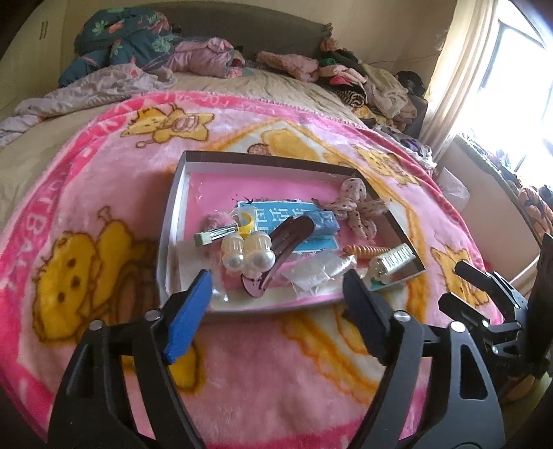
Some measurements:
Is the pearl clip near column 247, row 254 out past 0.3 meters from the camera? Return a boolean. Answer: false
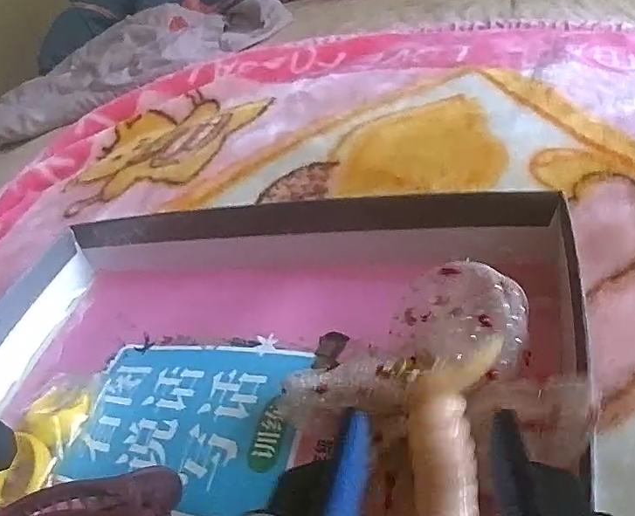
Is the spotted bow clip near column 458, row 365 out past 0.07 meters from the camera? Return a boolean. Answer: true
